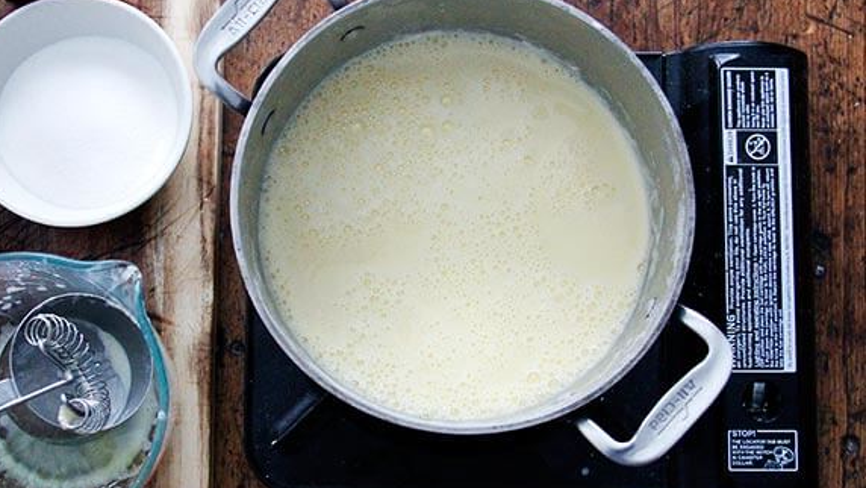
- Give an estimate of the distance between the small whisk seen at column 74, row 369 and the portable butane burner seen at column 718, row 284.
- 37.4 centimeters
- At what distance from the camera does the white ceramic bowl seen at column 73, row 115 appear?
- 99.2 centimeters
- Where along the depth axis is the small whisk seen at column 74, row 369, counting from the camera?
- 97.8 centimeters
